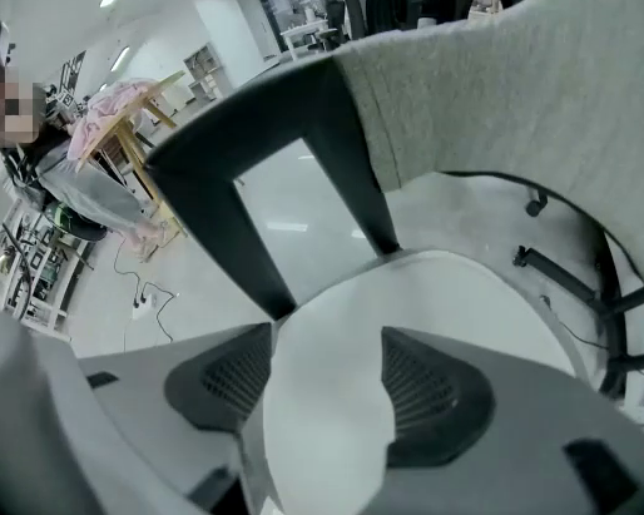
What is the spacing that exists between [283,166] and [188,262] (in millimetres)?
837

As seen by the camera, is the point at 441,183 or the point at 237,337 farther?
the point at 441,183

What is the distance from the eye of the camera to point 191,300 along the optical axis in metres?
0.858

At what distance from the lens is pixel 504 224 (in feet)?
1.882

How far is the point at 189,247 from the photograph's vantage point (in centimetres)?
102.9

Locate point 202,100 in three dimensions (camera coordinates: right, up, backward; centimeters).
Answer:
(-290.6, 362.7, -317.7)

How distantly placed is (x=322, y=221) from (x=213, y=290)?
617 millimetres

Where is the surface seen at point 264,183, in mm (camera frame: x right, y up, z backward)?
(-365, 463, -1116)

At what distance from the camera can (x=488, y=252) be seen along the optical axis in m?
0.564

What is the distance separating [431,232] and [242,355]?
76.2 cm

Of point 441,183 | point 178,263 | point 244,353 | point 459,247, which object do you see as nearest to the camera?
point 244,353

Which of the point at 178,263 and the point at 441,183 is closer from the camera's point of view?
the point at 441,183

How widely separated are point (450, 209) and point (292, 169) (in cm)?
90.7

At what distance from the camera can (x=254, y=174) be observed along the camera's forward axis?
1195 millimetres

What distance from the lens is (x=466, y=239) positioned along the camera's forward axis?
23.97 inches

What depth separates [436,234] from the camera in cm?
65.5

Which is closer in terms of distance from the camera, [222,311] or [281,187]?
[222,311]

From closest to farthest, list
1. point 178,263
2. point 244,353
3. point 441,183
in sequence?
point 244,353 → point 441,183 → point 178,263

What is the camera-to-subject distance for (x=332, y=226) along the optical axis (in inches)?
32.45

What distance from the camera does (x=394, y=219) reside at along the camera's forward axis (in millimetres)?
740

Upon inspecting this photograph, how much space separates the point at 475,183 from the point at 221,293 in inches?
50.87

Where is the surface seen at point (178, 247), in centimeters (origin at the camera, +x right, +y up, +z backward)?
(-92.9, 4.7, -106.6)

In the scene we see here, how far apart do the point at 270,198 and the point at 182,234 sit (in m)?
0.671
